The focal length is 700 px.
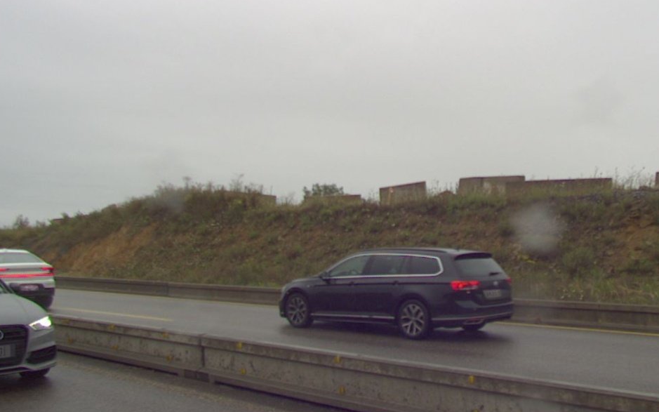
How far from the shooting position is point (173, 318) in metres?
15.6

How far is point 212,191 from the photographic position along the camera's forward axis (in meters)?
35.1

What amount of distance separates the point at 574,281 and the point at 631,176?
575 inches

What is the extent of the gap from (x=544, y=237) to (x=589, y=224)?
1378mm

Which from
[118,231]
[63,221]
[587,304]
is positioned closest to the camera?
[587,304]

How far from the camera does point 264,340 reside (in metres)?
11.4

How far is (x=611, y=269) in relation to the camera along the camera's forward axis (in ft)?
59.6

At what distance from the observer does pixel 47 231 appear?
5592 centimetres

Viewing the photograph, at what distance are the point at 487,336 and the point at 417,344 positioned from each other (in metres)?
1.08

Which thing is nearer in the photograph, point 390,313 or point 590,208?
point 390,313

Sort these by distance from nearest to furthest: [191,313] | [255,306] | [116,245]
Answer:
[191,313], [255,306], [116,245]

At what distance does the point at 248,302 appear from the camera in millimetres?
19444

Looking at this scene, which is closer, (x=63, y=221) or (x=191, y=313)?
(x=191, y=313)

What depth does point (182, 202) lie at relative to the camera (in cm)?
3631

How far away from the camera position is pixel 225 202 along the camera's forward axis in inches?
1338

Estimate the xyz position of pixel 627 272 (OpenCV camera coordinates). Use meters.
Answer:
(8.03, 1.74, 18.19)

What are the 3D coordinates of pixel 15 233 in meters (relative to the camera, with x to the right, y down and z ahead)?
(-22.66, 1.98, 53.44)

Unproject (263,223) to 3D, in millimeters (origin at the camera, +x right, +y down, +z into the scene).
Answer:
(-2862, 771, 31271)

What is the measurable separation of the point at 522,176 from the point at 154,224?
18329 mm

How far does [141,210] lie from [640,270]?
91.4 feet

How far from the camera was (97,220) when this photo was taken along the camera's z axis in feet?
159

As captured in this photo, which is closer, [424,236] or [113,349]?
[113,349]

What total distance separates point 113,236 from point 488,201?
964 inches
